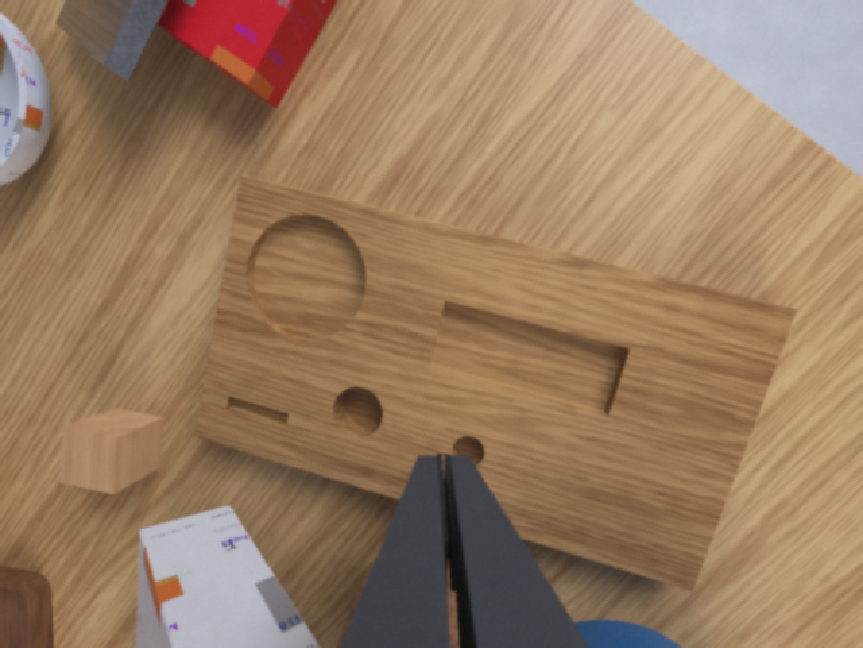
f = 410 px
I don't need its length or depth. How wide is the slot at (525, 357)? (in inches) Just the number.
1.1

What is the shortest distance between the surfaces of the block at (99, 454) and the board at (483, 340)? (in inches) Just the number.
1.1

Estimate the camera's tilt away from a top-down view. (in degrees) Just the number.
9

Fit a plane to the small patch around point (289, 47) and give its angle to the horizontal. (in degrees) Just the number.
90

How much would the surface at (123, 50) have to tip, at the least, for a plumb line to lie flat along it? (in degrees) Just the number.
26

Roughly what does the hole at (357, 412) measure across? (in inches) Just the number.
0.9

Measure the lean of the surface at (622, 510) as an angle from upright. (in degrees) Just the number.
90

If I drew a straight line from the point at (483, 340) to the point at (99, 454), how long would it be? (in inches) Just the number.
6.8

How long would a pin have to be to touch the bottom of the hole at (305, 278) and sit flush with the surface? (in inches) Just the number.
0.2

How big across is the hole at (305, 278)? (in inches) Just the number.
2.0

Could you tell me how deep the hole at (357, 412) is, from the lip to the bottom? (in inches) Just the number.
0.5

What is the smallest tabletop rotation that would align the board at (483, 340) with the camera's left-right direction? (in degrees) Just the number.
14

